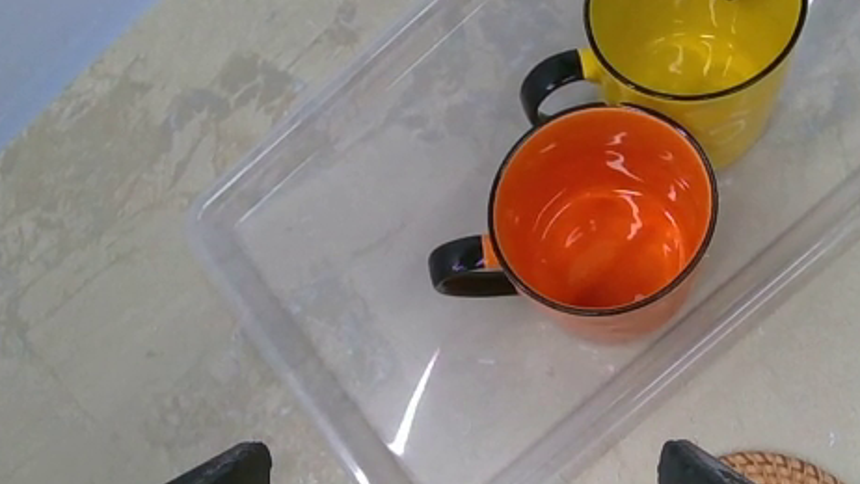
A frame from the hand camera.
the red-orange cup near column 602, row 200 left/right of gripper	right
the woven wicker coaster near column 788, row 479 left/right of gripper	right
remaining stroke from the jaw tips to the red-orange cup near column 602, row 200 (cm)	20
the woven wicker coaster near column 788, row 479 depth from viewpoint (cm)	33
